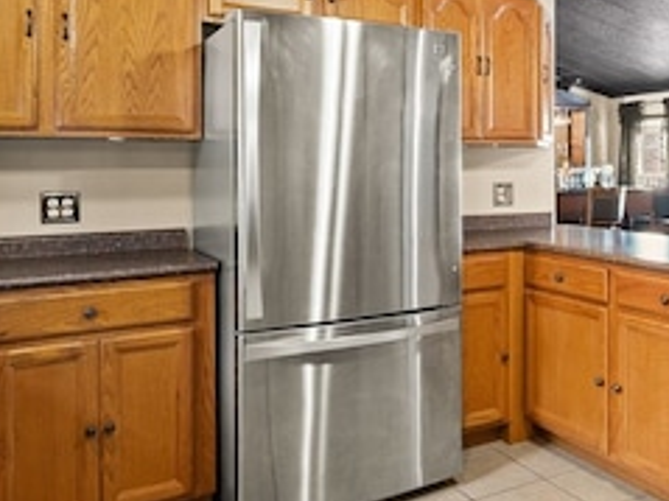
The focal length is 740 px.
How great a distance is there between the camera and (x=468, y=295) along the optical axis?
3101 mm

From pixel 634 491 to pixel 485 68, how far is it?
1923 millimetres

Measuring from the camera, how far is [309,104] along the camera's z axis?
8.44 feet

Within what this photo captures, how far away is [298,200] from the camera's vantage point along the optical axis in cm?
260

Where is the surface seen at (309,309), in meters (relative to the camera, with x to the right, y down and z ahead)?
(-0.05, 0.19, 2.65)

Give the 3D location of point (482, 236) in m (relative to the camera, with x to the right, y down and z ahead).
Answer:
(0.74, -0.07, 3.58)

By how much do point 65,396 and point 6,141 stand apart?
1014mm

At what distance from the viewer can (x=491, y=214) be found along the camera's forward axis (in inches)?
146

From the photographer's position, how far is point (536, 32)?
3428 mm

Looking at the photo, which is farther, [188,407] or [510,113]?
[510,113]

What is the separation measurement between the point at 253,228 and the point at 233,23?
0.69 meters

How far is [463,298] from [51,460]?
1.45m

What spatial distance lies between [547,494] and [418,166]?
1.31m

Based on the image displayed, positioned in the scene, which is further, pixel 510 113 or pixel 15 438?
pixel 510 113

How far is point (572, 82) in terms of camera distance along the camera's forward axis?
323 inches

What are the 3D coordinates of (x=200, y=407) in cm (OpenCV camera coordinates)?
(-40, 51, 280)

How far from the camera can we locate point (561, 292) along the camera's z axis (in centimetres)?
293

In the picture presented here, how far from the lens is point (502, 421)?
323 cm

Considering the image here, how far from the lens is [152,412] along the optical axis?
2751 millimetres

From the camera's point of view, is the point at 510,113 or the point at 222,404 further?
the point at 510,113

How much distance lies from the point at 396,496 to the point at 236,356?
2.66 ft
